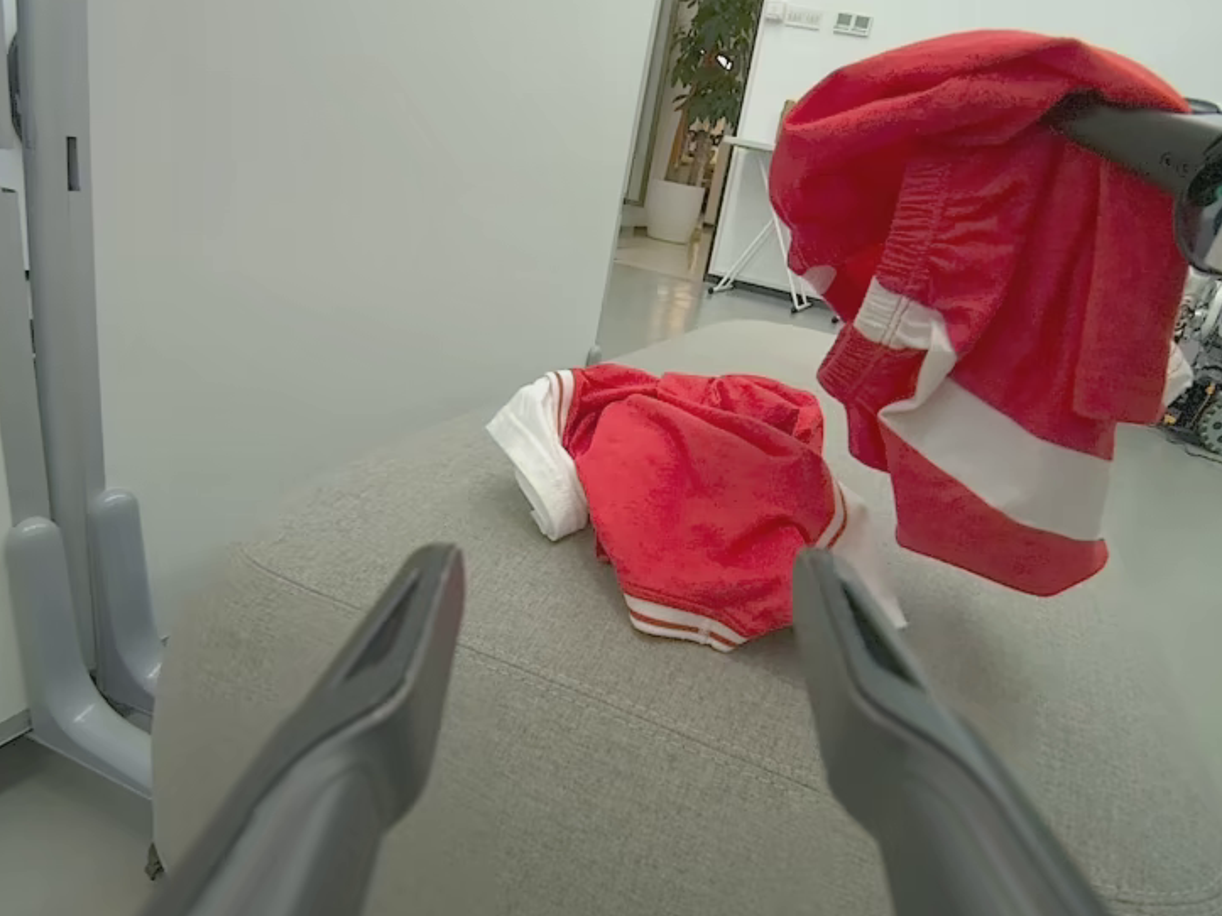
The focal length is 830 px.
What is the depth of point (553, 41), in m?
1.043
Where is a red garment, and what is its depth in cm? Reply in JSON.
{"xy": [982, 244], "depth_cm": 29.6}
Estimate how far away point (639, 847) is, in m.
0.344
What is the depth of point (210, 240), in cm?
66.3
